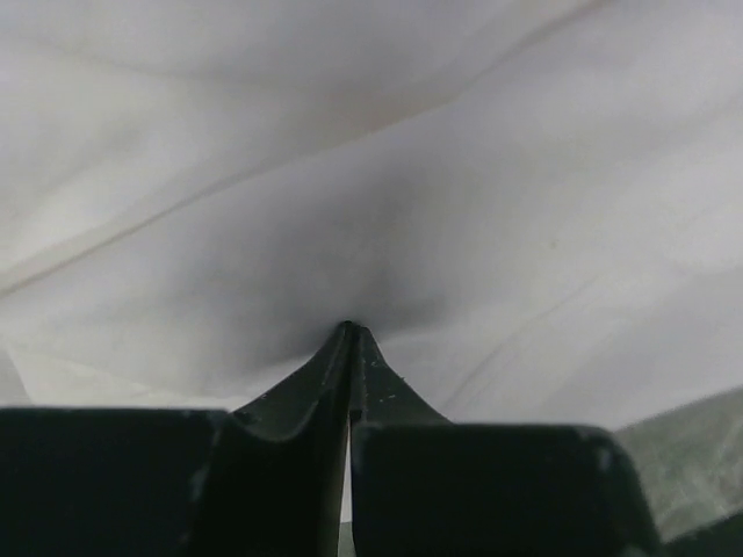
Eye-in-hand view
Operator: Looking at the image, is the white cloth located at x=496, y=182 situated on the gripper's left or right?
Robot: right
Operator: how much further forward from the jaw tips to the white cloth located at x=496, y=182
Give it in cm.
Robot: 3.4 cm
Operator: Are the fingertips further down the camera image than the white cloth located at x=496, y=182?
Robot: yes
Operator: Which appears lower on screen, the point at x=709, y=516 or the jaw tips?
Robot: the point at x=709, y=516
